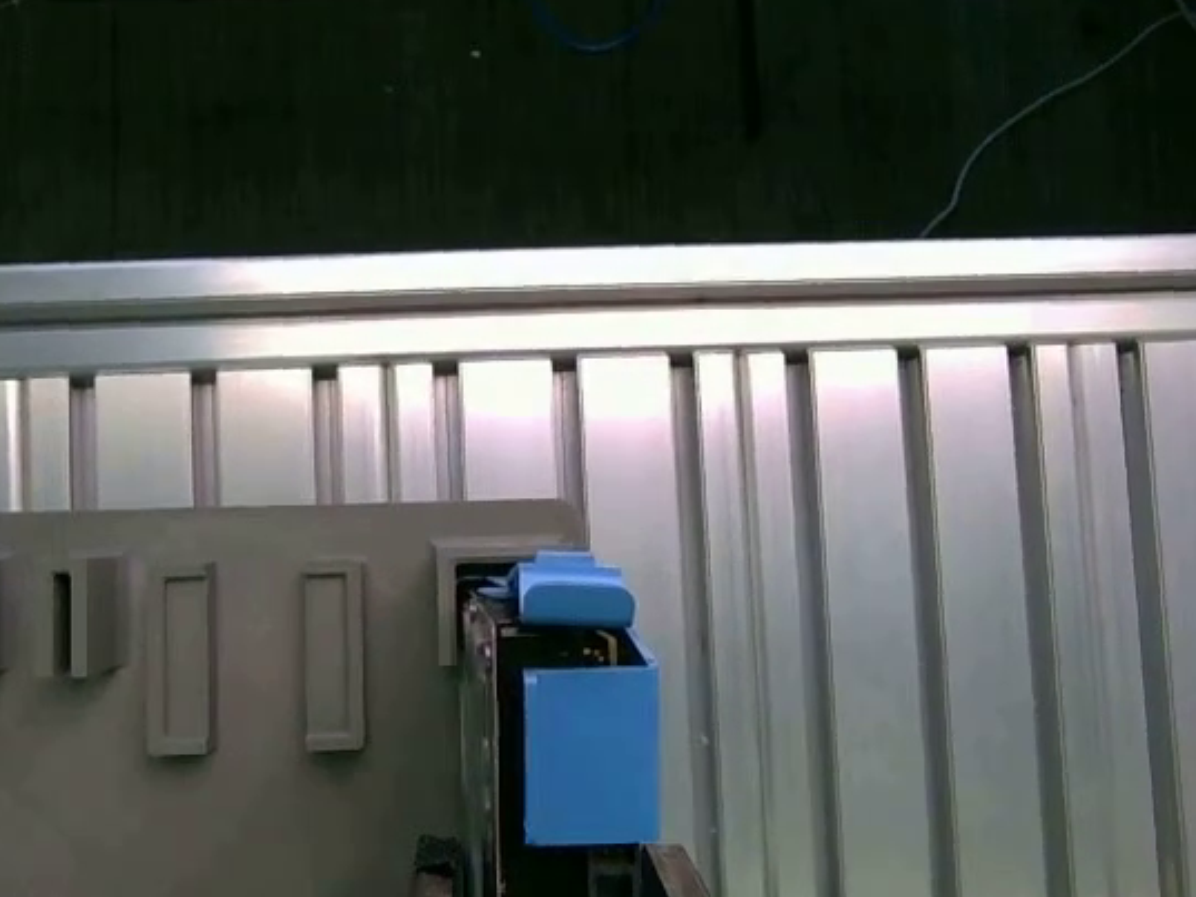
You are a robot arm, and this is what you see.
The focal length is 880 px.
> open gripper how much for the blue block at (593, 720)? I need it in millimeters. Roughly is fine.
20 mm
